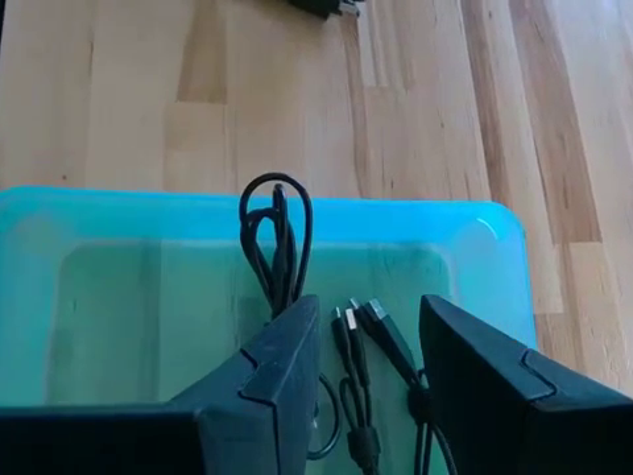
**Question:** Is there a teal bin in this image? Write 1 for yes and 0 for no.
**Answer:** 1

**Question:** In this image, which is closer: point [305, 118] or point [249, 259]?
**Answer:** Point [249, 259]

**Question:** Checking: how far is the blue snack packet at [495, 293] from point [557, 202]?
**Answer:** I can't answer that: there isn't a blue snack packet in the photo.

